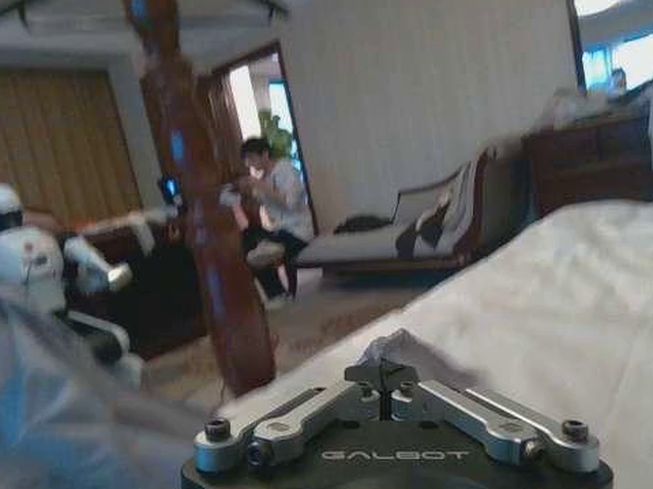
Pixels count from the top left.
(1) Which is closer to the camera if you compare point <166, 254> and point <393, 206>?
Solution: Point <166, 254>.
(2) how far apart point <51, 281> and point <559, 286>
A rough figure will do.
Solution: 227cm.
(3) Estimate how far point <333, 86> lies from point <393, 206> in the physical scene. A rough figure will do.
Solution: 111cm.
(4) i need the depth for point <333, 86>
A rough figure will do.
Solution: 440cm.
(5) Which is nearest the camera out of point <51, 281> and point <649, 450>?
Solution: Point <649, 450>.
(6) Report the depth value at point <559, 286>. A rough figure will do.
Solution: 85cm.
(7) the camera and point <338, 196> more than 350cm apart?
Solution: Yes.
